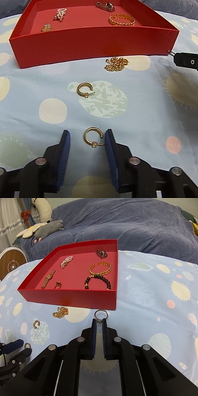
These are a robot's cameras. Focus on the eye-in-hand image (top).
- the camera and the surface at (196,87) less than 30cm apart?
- Yes.
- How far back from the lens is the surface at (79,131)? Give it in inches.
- The surface at (79,131) sits about 5in away.
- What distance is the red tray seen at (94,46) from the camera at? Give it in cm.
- Its depth is about 18cm.
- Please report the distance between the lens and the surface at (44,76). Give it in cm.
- Roughly 17cm from the viewpoint.
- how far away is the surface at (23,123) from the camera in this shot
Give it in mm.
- Close to 127mm.
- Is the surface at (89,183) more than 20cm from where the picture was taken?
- No.
